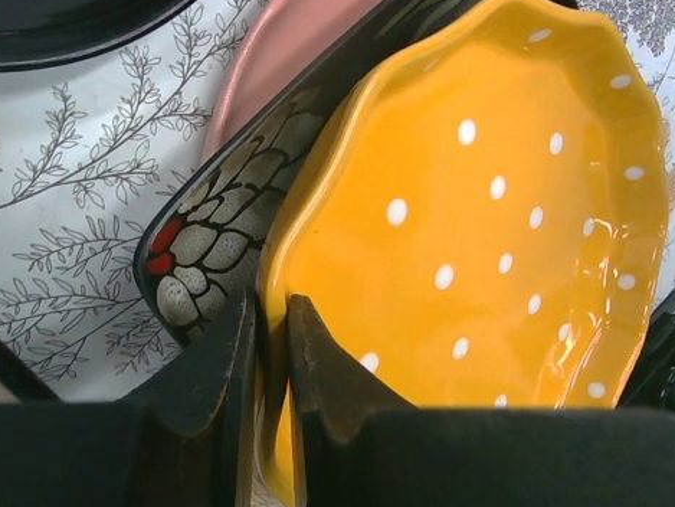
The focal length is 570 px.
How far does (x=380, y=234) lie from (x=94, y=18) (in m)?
0.092

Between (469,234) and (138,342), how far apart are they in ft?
0.368

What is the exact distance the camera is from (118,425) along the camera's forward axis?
36 millimetres

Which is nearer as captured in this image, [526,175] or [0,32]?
[0,32]

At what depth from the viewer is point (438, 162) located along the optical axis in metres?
0.172

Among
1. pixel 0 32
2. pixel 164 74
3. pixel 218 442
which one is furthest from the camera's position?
pixel 164 74

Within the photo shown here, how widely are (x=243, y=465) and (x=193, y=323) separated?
0.183 ft

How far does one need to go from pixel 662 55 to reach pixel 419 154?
0.803 ft

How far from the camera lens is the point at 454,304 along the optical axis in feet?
0.629

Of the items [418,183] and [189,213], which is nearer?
[189,213]

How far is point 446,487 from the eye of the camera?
32mm

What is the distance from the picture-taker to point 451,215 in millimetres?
181

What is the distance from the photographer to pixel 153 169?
0.548 ft

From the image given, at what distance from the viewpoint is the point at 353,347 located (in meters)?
0.167

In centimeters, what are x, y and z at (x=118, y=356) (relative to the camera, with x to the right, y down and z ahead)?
(-6.9, 3.2, 17.2)

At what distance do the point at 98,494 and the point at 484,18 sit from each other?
152mm

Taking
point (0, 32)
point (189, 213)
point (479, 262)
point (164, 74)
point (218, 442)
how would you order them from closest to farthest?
point (218, 442)
point (0, 32)
point (189, 213)
point (164, 74)
point (479, 262)

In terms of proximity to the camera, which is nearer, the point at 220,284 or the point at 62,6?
the point at 62,6

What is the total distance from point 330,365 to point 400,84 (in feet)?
0.280

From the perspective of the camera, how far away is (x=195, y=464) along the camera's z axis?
1.90 inches

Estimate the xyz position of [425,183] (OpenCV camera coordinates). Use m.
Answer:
(0.026, -0.021, 0.170)

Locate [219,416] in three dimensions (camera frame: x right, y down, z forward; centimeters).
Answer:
(-1.5, 2.1, 7.1)

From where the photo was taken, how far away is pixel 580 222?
0.231 metres
